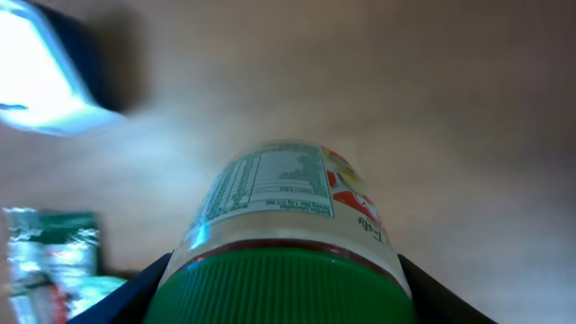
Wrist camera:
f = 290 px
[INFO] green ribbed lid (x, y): <283, 288>
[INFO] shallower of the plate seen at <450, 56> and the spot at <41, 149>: No plate in this image
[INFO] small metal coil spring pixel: Small metal coil spring not visible
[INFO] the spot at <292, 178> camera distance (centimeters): 8.1
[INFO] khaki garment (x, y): Not visible
